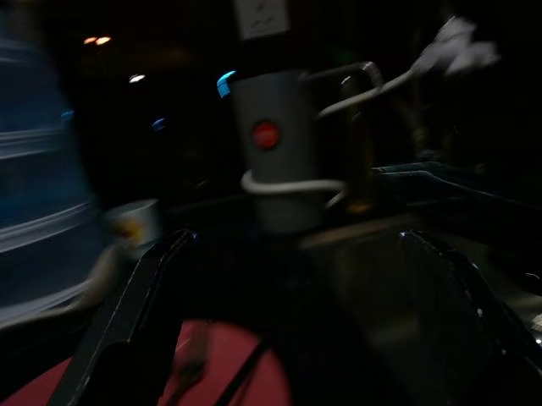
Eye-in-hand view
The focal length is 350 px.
How far are the point at (286, 12) and the point at (53, 133) from each other? Use cm. Say it as you would aloud.
thirty-nine centimetres

Guess how far the point at (264, 211) is from the lens. Use cm. Say it as you would aloud.
fifty-five centimetres

How far is it from the point at (135, 331) over to the point at (493, 296)? Use cm. Say it as you would aloud.
seven centimetres

